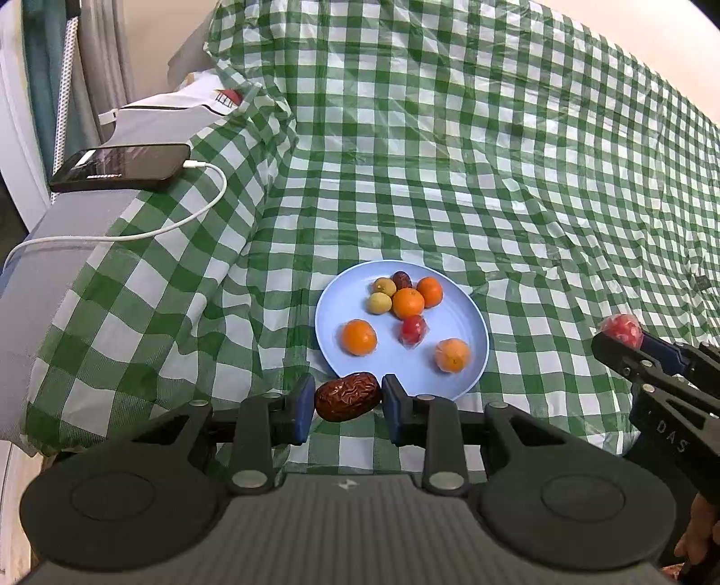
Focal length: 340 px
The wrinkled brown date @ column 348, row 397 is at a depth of fourteen centimetres.
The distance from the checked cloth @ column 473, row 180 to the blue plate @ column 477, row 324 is thirty-seven centimetres.
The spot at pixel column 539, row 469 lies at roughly six centimetres from the camera.
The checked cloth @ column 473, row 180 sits sixty-one centimetres from the camera.
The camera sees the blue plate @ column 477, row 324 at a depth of thirty-eight centimetres.
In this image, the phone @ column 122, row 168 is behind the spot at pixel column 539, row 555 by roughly twenty-three centimetres.
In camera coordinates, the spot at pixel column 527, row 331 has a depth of forty centimetres.
